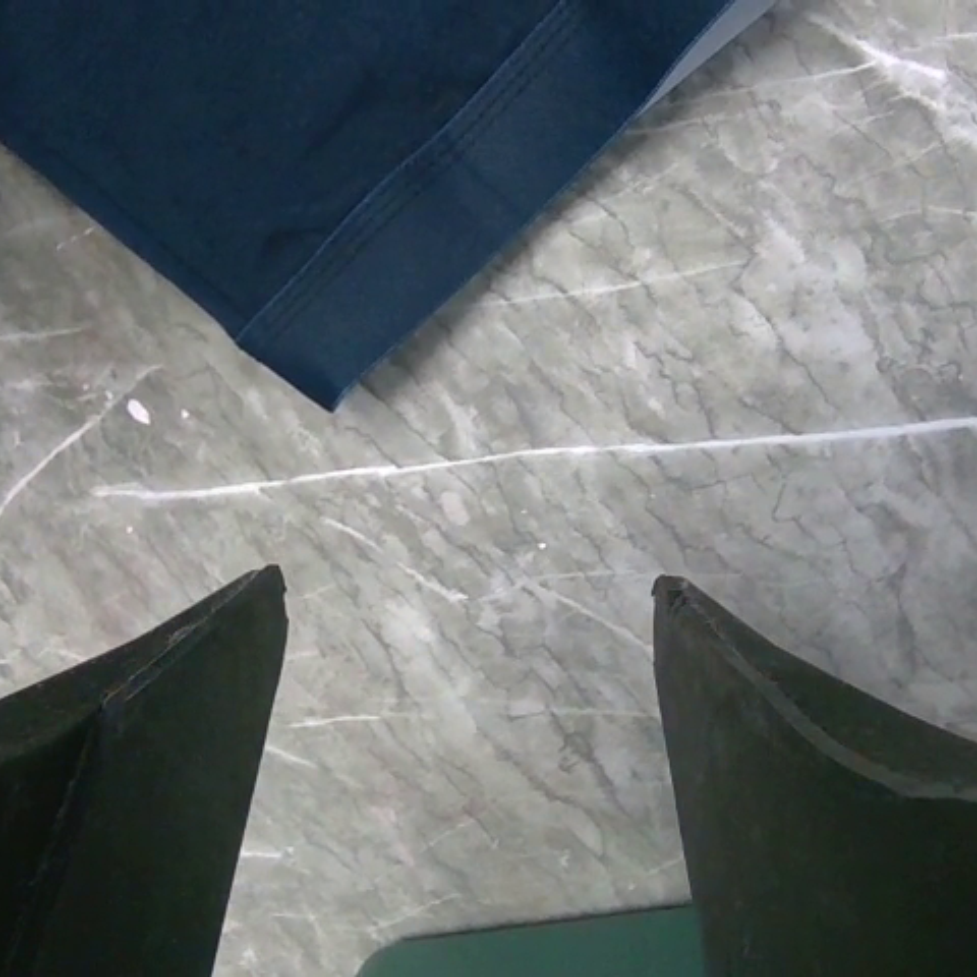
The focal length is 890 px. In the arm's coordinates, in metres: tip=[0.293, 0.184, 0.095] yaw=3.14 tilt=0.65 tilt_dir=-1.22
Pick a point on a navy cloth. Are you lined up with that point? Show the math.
Navy cloth: at (316, 147)
Where the gripper would land if lowered vertically: (562, 471)
Gap right in the image ≈ -0.059 m
Gap up in the image ≈ 0.080 m
Image right, in the arm's axes = (cos(yaw), sin(yaw)) = (cos(3.14), sin(3.14)) = (-1.000, 0.002)
Image up, in the arm's axes = (-sin(yaw), cos(yaw)) = (-0.002, -1.000)
Move = gap right * image right + gap up * image up = -0.059 * (-1.000, 0.002) + 0.080 * (-0.002, -1.000) = (0.059, -0.080) m
New position = tip + move = (0.293, 0.184) + (0.059, -0.080) = (0.352, 0.104) m
Distance to move = sqrt(0.059^2 + (-0.080)^2) = 0.099 m
Lined up (within 0.02 m)? 0.099 >= 0.02, so no
